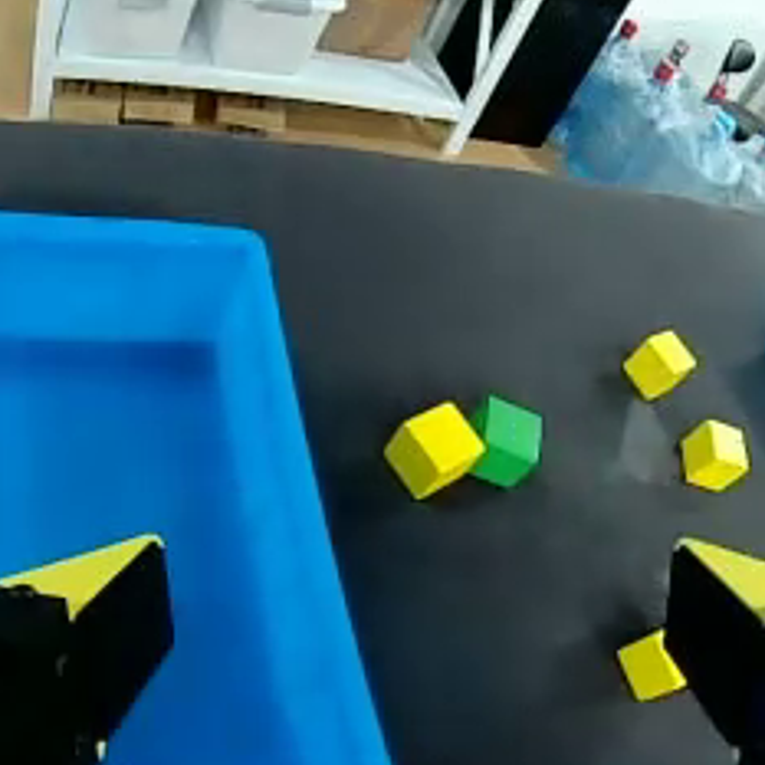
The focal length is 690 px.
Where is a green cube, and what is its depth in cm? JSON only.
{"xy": [510, 431], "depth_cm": 33.5}
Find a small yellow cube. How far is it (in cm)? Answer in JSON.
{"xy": [717, 454], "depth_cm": 38.2}
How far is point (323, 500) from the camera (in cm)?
30.0
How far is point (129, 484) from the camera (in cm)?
26.4
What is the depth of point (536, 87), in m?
1.934
